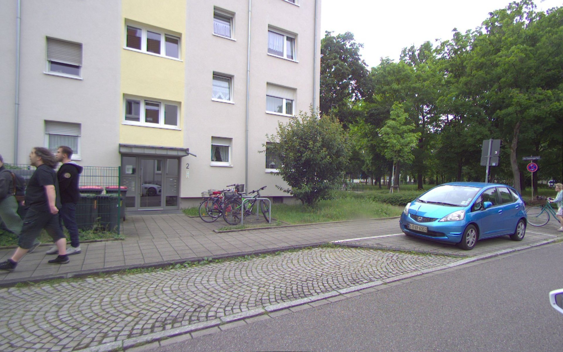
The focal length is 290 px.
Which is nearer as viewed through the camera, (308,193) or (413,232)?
(413,232)

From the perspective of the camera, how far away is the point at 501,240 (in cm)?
751

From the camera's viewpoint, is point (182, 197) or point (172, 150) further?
point (182, 197)

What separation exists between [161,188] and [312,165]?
6277mm

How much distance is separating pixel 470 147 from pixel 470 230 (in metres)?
26.5

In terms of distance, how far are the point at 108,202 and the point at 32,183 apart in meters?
2.14

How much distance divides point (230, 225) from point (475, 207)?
6167mm

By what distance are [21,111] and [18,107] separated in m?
0.14

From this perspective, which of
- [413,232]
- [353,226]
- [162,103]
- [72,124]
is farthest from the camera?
[162,103]

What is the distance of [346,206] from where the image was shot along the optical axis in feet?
35.5

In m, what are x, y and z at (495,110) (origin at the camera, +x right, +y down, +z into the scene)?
(15.70, -4.80, 21.35)

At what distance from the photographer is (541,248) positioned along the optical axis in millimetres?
6873

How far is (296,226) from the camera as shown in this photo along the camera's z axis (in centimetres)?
838

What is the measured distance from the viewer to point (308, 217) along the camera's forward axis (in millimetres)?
9374

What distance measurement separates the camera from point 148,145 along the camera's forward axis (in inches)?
408

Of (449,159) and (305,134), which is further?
(449,159)

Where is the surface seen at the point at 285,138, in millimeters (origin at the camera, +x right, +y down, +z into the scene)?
(63, -1432, 10804)

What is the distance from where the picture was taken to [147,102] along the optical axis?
1330cm

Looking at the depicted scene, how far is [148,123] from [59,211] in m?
7.63

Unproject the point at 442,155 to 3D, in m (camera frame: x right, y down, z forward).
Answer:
(15.82, -2.17, 28.83)

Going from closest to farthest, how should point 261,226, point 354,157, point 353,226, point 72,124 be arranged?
point 261,226
point 353,226
point 72,124
point 354,157

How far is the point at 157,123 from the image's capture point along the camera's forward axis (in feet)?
38.5

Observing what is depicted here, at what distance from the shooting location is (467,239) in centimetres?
671
